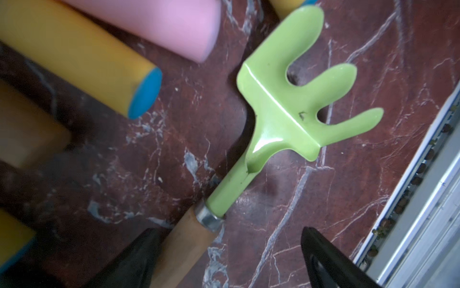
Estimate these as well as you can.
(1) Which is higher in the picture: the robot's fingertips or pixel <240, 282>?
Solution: the robot's fingertips
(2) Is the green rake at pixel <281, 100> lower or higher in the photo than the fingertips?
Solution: higher
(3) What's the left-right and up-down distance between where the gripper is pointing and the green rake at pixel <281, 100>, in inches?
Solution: right: 1.1 in / up: 2.7 in
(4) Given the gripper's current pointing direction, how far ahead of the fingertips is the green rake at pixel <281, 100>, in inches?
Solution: 1.1 in
